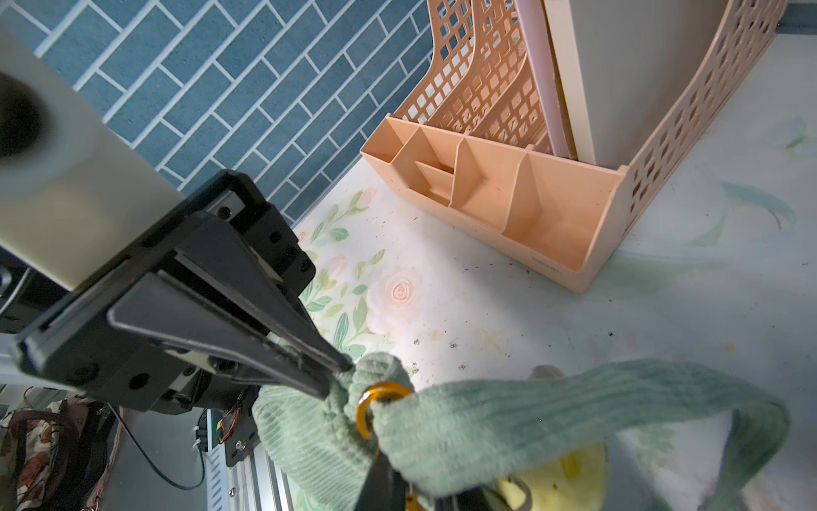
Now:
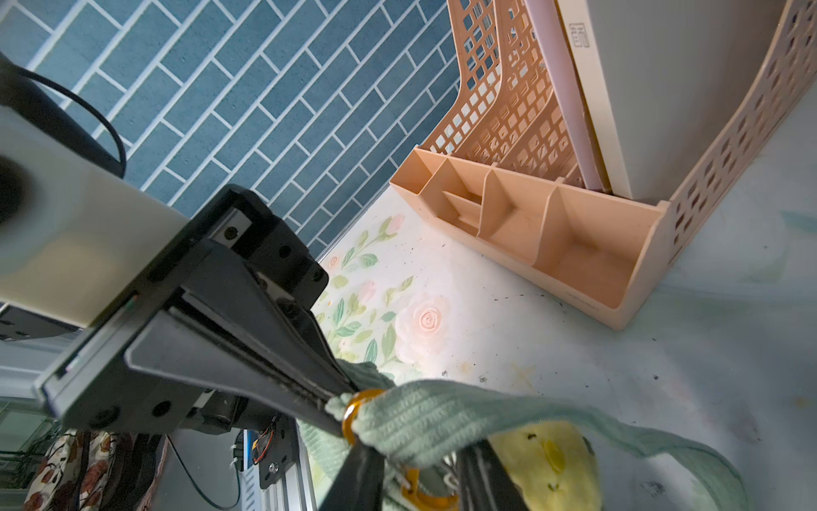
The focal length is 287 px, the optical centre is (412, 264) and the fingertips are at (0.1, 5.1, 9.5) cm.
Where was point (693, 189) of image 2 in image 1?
[650, 158]
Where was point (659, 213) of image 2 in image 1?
[619, 177]
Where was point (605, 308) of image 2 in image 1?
[569, 271]
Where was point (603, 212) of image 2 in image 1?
[569, 179]
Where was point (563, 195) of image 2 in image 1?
[532, 162]
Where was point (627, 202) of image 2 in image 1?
[590, 167]
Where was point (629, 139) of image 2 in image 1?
[593, 104]
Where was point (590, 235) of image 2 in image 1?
[556, 202]
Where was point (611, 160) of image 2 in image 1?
[578, 125]
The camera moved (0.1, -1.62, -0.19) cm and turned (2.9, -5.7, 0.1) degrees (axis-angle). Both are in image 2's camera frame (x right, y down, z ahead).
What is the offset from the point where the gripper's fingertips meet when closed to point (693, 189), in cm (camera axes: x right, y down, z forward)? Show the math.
In image 1: (650, 158)
Lens distortion: small, but non-square pixels can throw off triangulation
Estimated depth ≈ 21.6 cm
Right of the camera ≈ 21.2 cm
Down from the camera ≈ -5.3 cm
Offset = (right, down, depth) − fingertips = (21.2, -5.3, 21.6) − (0.1, 5.1, 9.5) = (21.1, -10.4, 12.1) cm
Would the fingertips close on that exact spot? no
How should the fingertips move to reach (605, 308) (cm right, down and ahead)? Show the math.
In image 1: (569, 271)
Lens distortion: small, but non-square pixels can throw off triangulation
Estimated depth ≈ 23.8 cm
Right of the camera ≈ 16.0 cm
Down from the camera ≈ 3.3 cm
Offset = (right, down, depth) − fingertips = (16.0, 3.3, 23.8) − (0.1, 5.1, 9.5) = (15.9, -1.8, 14.3) cm
Would the fingertips close on that exact spot? no
